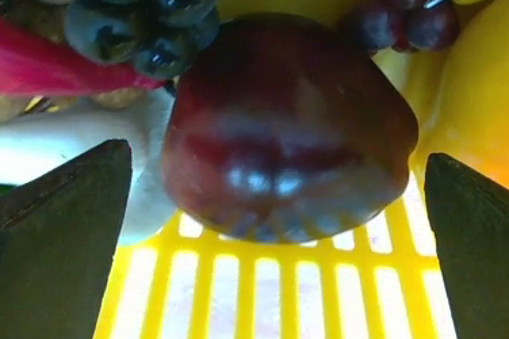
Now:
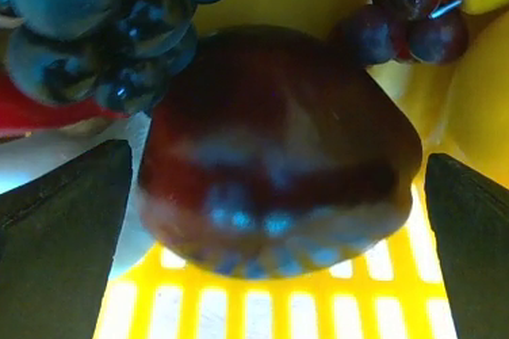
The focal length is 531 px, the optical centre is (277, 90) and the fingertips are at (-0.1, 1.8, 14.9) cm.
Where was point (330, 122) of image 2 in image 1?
[336, 96]
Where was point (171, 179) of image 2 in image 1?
[193, 145]
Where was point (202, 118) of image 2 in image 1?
[223, 89]
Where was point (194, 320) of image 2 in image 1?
[208, 289]
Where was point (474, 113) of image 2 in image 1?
[464, 94]
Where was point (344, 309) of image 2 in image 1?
[347, 281]
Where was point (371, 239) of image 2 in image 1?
[371, 208]
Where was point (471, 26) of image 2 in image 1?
[462, 16]
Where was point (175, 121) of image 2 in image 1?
[197, 93]
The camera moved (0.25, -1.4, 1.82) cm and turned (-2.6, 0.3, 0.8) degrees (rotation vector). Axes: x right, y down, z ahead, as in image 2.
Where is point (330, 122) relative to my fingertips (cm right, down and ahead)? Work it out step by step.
Match in image 1: (336, 96)
Lens distortion: small
Without the rotation = (336, 96) rotated by (2.6, -0.3, -0.8) degrees = (333, 71)
Disparity in y = 71 - 122 = -51 px
Pixels from centre = 71 - 90 = -19 px
Depth = (focal length · move down - pixels from centre · move ahead) / disparity = (531 · (-1.4) - (-19) · 1.82) / (-51) = (-743.4 - (-34.58)) / (-51) = -708.82 / (-51) = 13.9 cm
Right of the camera = (x - centre x) · depth / focal length = (330 - 277) · 13.9 / 531 = 1.4 cm
Down from the camera = (y - centre y) · depth / focal length = (122 - 90) · 13.9 / 531 = 0.8 cm
Offset = (right, down, depth) - fingertips = (1.4, 0.8, 13.9) - (-0.1, 1.8, 14.9) = (1.5, -1.0, -1.0) cm
If I closed now, would that point be between the fingertips? maybe
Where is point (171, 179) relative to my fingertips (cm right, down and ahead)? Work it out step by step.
Match in image 1: (193, 145)
Lens distortion: small
Without the rotation = (193, 145) rotated by (2.6, -0.3, -0.8) degrees = (191, 122)
Disparity in y = 122 - 179 = -57 px
Pixels from centre = 122 - 90 = 32 px
Depth = (focal length · move down - pixels from centre · move ahead) / disparity = (531 · (-1.4) - 32 · 1.82) / (-57) = (-743.4 - 58.24) / (-57) = -801.64 / (-57) = 14.1 cm
Right of the camera = (x - centre x) · depth / focal length = (171 - 277) · 14.1 / 531 = -2.8 cm
Down from the camera = (y - centre y) · depth / focal length = (179 - 90) · 14.1 / 531 = 2.4 cm
Offset = (right, down, depth) - fingertips = (-2.8, 2.4, 14.1) - (-0.1, 1.8, 14.9) = (-2.7, 0.6, -0.8) cm
If I closed now, would that point be between the fingertips? maybe
